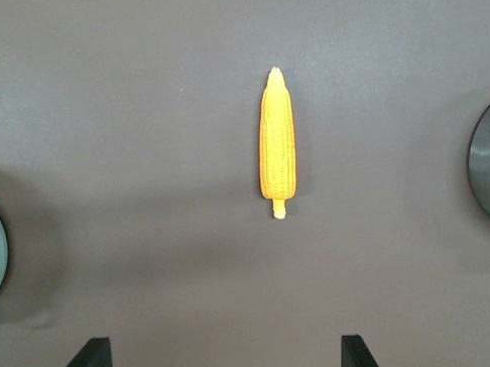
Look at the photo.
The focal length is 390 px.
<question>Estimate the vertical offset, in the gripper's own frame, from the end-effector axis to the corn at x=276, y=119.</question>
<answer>0.124 meters up</answer>
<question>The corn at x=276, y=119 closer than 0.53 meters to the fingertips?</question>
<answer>yep</answer>
